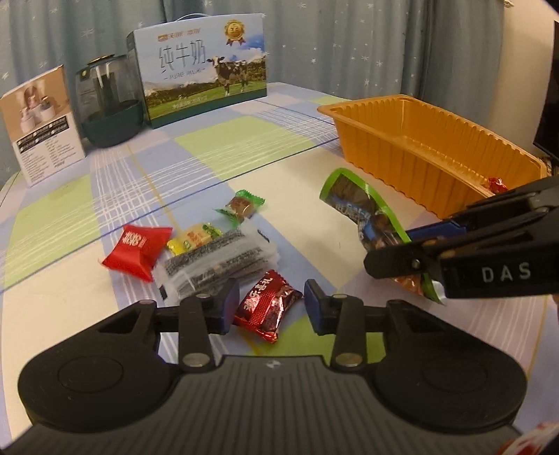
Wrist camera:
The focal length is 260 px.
The span of the red candy from edge to edge is 2.6 cm.
The red candy has a depth from the camera of 15.5 cm.
